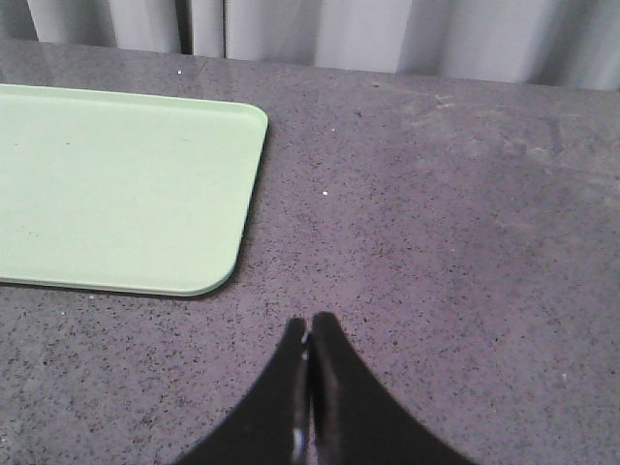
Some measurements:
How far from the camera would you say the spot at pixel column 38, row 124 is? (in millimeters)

490 millimeters

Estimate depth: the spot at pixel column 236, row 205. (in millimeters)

420 millimeters

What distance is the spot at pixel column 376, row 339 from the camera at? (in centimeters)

33.2 centimeters

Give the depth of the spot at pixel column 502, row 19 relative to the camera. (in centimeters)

57.7 centimeters

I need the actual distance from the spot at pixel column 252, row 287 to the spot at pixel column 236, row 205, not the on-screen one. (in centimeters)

9.0 centimeters

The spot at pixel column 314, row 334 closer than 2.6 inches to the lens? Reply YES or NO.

NO

